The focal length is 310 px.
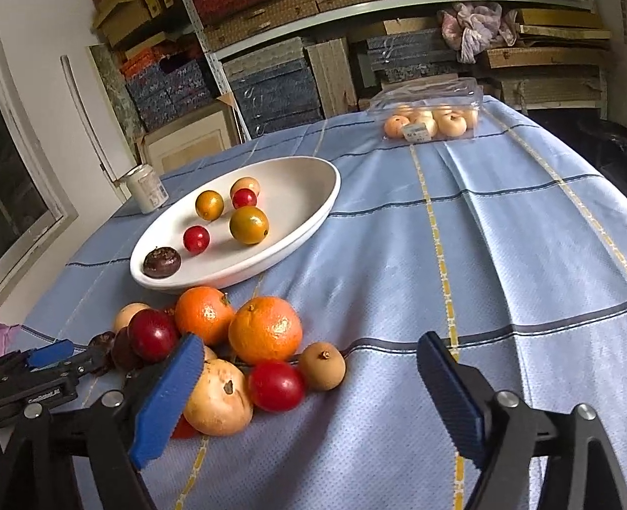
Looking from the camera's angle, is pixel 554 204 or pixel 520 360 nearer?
pixel 520 360

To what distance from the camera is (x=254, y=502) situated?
0.403 feet

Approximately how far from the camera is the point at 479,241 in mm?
222

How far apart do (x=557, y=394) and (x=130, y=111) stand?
1.99m

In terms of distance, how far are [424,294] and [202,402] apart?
15.7 centimetres

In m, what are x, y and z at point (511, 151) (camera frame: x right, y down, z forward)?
(0.250, -0.129, 0.315)

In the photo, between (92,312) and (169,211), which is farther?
(169,211)

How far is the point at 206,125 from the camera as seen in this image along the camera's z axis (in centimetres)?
131.9

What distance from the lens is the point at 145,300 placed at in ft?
1.00

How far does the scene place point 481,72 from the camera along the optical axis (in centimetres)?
100.4

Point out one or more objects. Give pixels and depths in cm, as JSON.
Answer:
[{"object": "pale peach-like fruit", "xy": [219, 404], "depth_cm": 14.5}]

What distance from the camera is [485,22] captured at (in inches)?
32.49

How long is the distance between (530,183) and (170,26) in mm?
1902

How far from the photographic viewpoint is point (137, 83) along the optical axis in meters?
1.34

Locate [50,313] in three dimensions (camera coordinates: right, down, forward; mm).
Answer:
(-420, 94, 354)

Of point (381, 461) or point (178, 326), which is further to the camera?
point (178, 326)

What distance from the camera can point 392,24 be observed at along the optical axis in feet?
3.30

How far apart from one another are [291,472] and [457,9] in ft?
4.96
